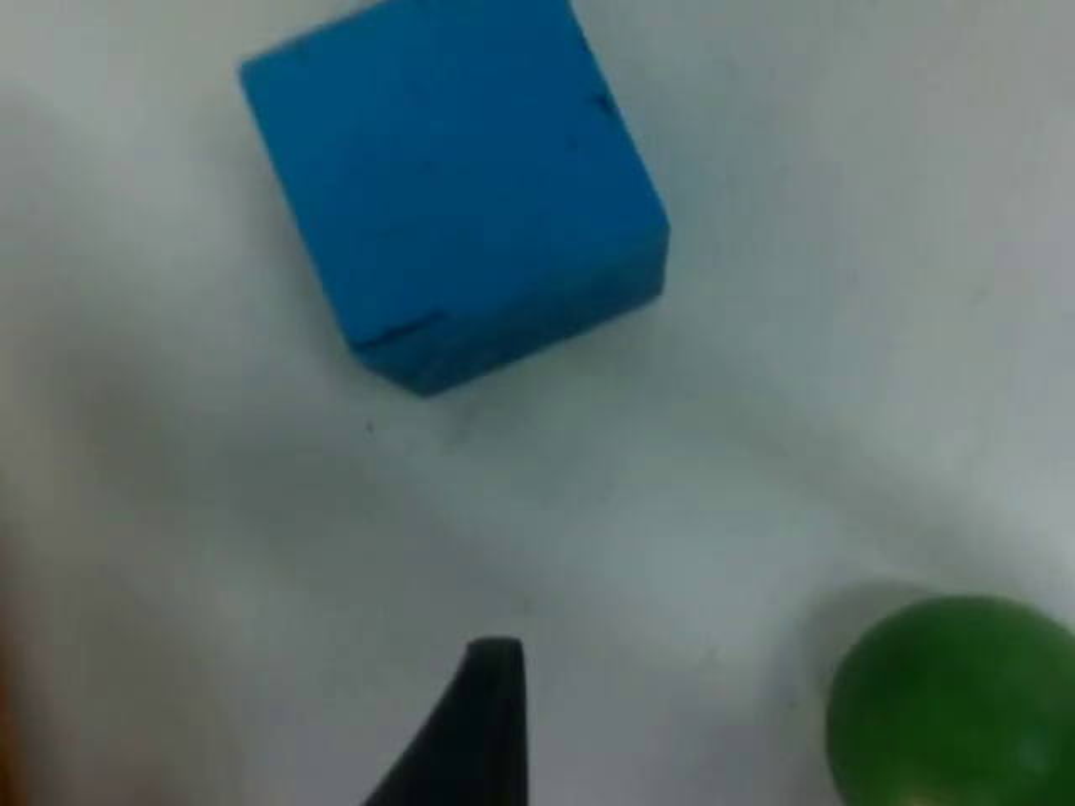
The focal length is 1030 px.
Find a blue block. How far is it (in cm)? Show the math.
Position in the image: (476, 205)
Endpoints: (305, 241), (616, 110)
Size in the image = sqrt((616 - 305)**2 + (241 - 110)**2) = 337 px
Real size ~ 5.3 cm
Distance from the camera = focal length * real size / size in the image = 1030 * 5.3 / 337 = 16.2 cm
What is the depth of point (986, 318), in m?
0.20
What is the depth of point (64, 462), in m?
0.21
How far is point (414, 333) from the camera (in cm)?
16.1
